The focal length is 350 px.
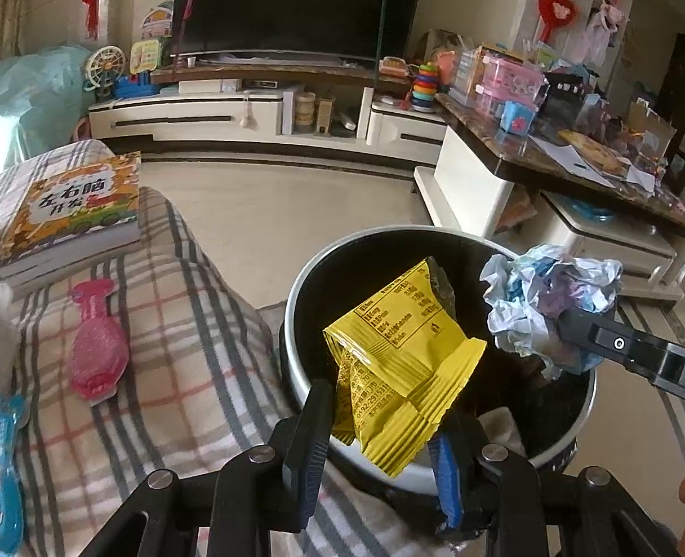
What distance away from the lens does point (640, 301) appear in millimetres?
1105

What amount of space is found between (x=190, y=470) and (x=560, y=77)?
1.461m

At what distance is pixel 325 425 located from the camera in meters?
0.093

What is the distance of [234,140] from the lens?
1526mm

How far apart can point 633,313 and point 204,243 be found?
1.667 meters

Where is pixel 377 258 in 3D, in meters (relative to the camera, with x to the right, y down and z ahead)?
(0.027, -0.016, 0.270)

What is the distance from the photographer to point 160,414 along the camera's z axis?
0.516 ft

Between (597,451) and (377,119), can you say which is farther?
(377,119)

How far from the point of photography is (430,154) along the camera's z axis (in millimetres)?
1521

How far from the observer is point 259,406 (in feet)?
0.533

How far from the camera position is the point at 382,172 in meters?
1.584

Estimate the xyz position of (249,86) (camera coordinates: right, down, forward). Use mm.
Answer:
(-468, -926, 1457)

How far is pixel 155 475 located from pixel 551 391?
0.241 meters

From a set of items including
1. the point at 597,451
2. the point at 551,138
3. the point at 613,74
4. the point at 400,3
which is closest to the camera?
the point at 597,451

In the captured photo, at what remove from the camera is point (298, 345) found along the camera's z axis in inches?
7.31

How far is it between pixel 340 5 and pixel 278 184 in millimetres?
894

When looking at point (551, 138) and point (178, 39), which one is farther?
point (178, 39)

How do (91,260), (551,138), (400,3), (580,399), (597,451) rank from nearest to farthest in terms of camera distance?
(580,399)
(91,260)
(597,451)
(551,138)
(400,3)

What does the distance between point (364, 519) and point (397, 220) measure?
1.234 meters

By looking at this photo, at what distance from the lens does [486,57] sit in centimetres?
87.0

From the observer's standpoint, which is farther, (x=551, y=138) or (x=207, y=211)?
(x=207, y=211)

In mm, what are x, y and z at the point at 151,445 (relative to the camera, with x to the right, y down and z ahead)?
(-102, 84, 146)

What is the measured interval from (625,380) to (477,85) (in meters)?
1.078
